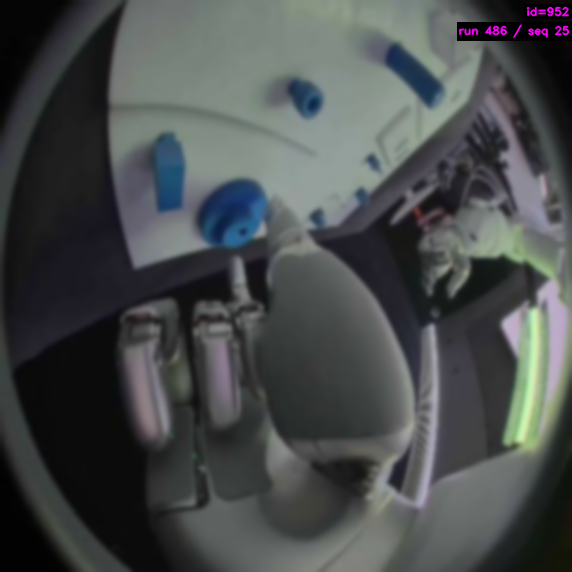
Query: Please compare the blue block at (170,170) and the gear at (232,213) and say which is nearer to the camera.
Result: Looking at the blue block at (170,170) and the gear at (232,213), the camera sits closer to the blue block.
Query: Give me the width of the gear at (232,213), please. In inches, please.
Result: Width-wise, the gear at (232,213) comes in at 2.3 inches.
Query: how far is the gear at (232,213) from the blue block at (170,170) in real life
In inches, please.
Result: In the real scene, the blue block at (170,170) and the gear at (232,213) are separated by 2.6 inches, point to point.
